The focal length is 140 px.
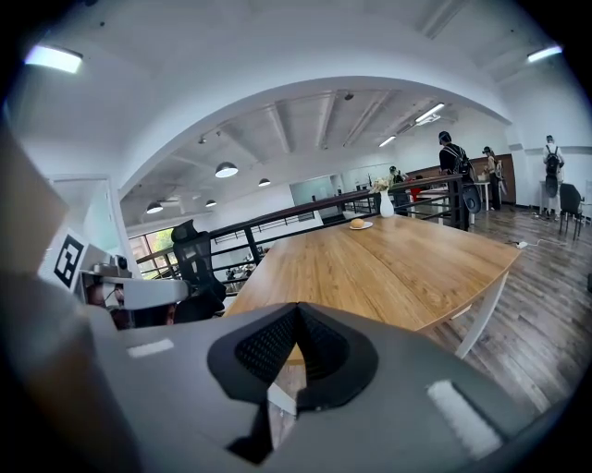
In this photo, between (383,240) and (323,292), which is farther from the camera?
(383,240)

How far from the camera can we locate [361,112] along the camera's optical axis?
11.719ft

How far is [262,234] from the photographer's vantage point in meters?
7.600

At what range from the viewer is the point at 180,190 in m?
5.065

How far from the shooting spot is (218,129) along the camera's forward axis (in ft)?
10.373

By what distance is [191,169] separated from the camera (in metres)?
4.481

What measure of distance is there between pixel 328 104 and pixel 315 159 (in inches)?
146.50

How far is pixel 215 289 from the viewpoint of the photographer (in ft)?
3.639

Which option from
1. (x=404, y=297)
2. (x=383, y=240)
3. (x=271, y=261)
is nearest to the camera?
(x=404, y=297)

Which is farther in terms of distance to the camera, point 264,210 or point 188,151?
point 264,210

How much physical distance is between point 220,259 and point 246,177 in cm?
473.9

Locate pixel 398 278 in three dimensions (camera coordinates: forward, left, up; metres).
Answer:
(0.349, -0.299, -0.136)

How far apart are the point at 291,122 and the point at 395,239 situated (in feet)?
16.930

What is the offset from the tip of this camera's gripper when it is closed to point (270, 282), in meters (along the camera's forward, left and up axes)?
(0.429, 0.097, -0.146)

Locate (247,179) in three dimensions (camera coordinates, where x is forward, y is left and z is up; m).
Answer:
(7.064, 2.650, 2.853)

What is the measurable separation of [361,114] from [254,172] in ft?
18.298

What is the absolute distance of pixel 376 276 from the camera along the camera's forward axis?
39.3 centimetres

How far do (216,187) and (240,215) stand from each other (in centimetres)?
209.1

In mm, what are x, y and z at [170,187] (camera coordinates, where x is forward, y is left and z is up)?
(4519, 5241, 1855)

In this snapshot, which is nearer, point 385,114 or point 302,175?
point 385,114

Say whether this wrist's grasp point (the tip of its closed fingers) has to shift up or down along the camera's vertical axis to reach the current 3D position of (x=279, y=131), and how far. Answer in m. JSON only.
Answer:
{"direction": "up", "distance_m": 3.667}

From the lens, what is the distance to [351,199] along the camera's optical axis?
3.959 ft

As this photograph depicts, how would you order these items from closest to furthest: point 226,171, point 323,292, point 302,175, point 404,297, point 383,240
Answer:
point 404,297 < point 323,292 < point 383,240 < point 226,171 < point 302,175

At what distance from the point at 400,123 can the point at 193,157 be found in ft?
24.413

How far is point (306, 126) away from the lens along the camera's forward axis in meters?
4.429

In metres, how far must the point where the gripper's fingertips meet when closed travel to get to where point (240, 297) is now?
0.458

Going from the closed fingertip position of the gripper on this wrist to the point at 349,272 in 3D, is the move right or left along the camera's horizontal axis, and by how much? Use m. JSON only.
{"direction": "right", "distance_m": 0.191}
